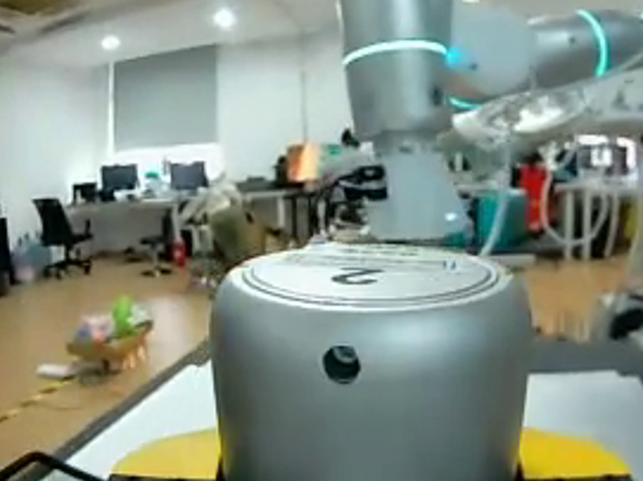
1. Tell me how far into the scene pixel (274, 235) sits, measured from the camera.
about 404.1 centimeters
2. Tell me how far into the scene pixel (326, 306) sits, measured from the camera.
about 6.6 centimeters
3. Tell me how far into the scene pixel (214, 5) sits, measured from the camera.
about 420.2 centimeters
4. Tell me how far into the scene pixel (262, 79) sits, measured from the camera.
about 504.6 centimeters
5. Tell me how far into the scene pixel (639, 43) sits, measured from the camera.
about 54.0 centimeters
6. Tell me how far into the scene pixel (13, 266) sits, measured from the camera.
about 453.5 centimeters
